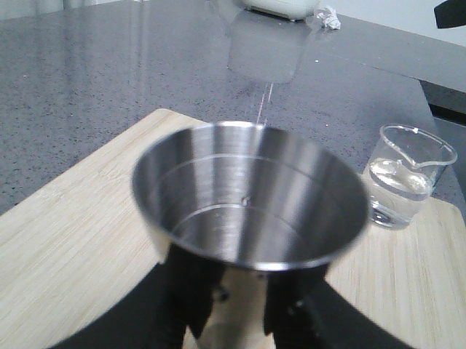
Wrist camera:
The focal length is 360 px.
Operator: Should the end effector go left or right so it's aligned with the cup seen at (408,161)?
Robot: Right
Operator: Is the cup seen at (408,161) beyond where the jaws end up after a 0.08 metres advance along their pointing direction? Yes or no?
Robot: Yes
